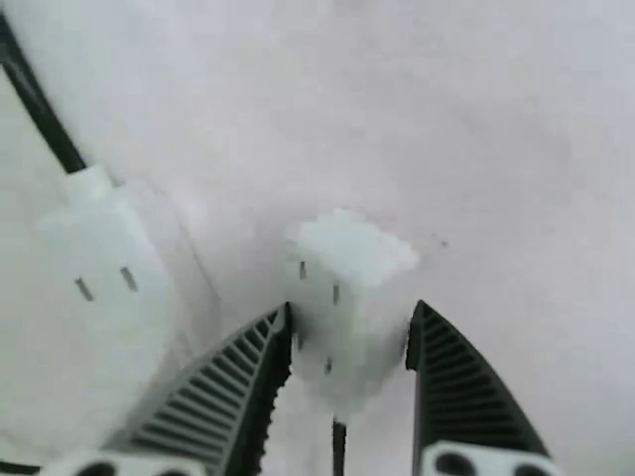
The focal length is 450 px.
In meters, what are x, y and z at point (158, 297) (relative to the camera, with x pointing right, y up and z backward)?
(-0.047, -0.017, -0.131)

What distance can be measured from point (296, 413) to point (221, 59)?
0.376ft

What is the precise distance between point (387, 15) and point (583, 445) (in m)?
0.168

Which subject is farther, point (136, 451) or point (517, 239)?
point (517, 239)

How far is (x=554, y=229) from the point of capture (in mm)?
125

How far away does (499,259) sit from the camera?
5.07 inches

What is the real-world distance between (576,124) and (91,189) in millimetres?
123

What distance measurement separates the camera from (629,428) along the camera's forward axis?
165 millimetres

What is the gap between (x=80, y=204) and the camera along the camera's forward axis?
11.7 centimetres

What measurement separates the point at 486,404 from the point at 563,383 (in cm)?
8.4

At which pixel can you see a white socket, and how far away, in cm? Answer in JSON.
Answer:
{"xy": [99, 283], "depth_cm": 12.8}

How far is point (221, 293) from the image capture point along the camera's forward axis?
0.429 ft

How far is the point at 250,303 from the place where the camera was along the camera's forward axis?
13.3cm

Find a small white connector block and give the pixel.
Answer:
(347, 253)

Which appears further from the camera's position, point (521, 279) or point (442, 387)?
point (521, 279)

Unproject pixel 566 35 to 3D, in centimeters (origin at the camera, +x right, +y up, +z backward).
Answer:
(5.6, 4.6, -10.2)

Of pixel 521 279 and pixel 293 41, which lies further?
pixel 521 279

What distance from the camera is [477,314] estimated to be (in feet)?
0.452

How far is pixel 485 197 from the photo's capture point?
4.72 inches
